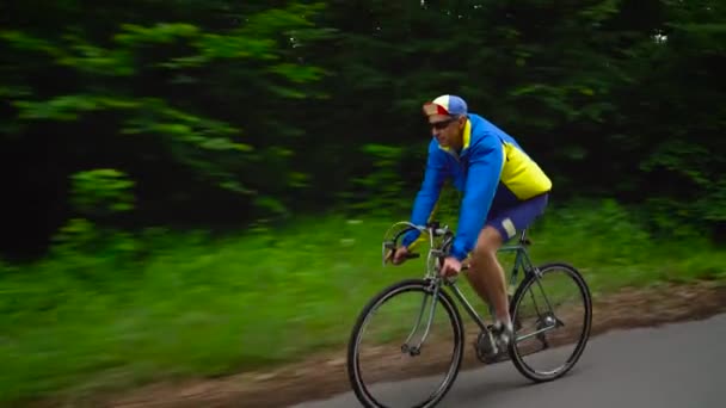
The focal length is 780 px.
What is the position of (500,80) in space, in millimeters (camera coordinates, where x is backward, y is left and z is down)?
(-9898, -1742, -1561)

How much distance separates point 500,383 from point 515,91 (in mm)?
5358

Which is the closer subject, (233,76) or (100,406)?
(100,406)

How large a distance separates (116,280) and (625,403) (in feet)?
13.1

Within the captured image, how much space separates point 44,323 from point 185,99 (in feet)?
9.85

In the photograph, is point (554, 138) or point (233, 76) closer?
point (233, 76)

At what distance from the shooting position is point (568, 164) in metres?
10.8

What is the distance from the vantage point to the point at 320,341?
542cm

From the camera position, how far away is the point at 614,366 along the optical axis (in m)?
5.42

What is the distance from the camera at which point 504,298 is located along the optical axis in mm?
4875

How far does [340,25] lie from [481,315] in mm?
4859

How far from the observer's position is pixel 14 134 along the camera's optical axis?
6.82 meters

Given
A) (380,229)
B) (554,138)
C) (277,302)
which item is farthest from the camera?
(554,138)

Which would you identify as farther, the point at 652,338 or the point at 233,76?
the point at 233,76

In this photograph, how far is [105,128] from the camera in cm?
734

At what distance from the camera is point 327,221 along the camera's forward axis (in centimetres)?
888

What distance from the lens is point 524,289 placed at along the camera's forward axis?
5.13 metres

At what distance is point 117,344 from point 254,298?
1.29 metres

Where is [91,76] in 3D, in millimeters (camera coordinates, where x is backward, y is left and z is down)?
(-6793, 2354, -1102)

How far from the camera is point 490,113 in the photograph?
9.86 meters

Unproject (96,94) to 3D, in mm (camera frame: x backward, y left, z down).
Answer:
(-6836, 2328, -953)

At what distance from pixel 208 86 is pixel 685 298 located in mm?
5014

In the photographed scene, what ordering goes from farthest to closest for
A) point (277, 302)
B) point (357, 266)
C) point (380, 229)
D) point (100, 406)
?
1. point (380, 229)
2. point (357, 266)
3. point (277, 302)
4. point (100, 406)
